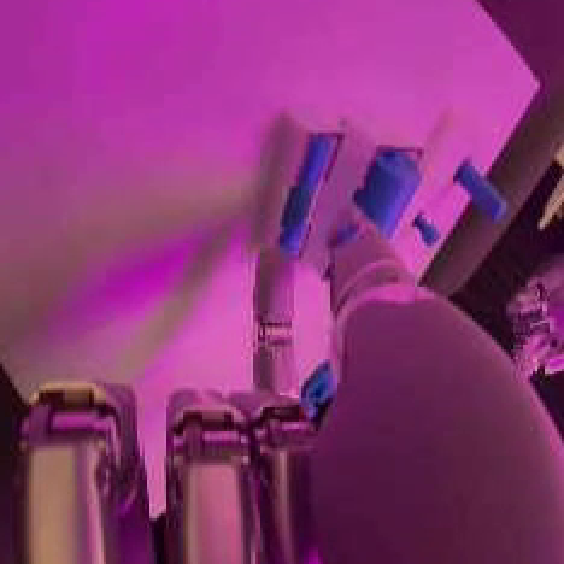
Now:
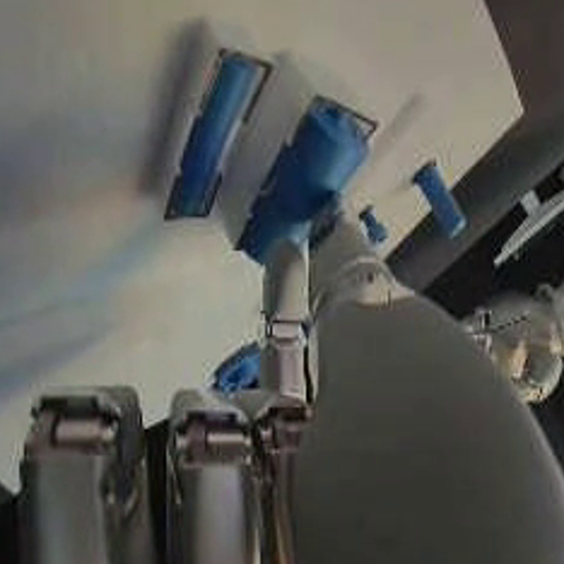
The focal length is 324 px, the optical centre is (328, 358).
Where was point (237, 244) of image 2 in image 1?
[323, 276]
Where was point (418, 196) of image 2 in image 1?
[459, 191]
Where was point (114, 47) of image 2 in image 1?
[224, 147]
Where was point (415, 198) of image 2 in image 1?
[457, 194]
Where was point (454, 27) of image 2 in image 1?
[467, 46]
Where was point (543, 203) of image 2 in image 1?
out of view
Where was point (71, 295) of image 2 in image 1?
[191, 346]
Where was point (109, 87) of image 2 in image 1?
[222, 178]
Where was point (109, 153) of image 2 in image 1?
[223, 226]
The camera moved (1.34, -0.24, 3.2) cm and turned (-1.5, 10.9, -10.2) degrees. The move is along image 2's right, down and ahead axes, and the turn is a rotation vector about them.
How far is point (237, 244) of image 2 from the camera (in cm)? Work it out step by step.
Match in image 1: (323, 276)
Lens distortion: too large to triangulate
Estimated depth ~ 13.5 cm
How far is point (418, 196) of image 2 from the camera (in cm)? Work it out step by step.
Match in image 1: (459, 191)
Lens distortion: too large to triangulate
Estimated depth ~ 25.7 cm
